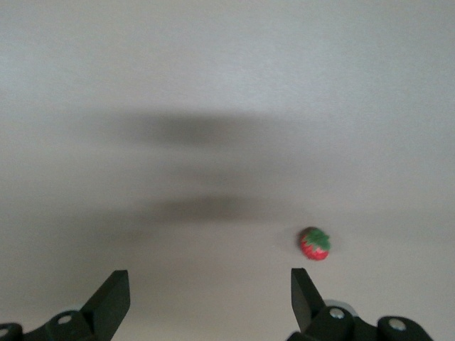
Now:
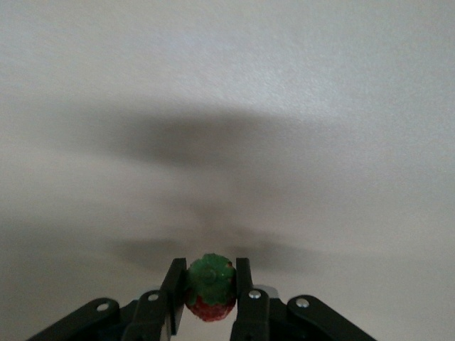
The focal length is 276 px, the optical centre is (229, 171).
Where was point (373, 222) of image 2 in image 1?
[391, 197]
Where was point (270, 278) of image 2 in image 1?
[329, 238]
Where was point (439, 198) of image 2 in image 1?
[431, 178]
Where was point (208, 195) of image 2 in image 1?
[288, 191]
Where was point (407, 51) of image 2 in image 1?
[401, 95]
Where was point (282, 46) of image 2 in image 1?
[327, 100]
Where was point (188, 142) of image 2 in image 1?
[274, 161]
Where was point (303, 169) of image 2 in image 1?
[345, 169]
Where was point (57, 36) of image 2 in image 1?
[194, 109]
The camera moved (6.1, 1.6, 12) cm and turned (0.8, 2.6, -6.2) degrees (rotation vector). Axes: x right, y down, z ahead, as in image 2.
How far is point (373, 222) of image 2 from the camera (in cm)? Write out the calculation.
Same point in image 1: (391, 197)
Lens distortion: small
Corrected for the turn = (391, 197) rotated by (-0.8, -2.6, 6.2) degrees = (371, 216)
Shift in y = 216 - 222 = -6 px, too small to triangulate
Depth by eye ≈ 18.2 cm
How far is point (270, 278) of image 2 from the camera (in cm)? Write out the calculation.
Same point in image 1: (329, 238)
Lens distortion: small
Corrected for the turn = (329, 238) rotated by (-0.8, -2.6, 6.2) degrees = (308, 251)
Shift in x = 308 - 270 = 38 px
Pixels from centre = 308 - 229 = 79 px
Depth = (focal length * move right - pixels from centre * move ahead) / shift = (276 * 6.1 - 79 * 12) / 38 = (1683.6 - 948) / 38 = 735.6 / 38 = 19.4 cm
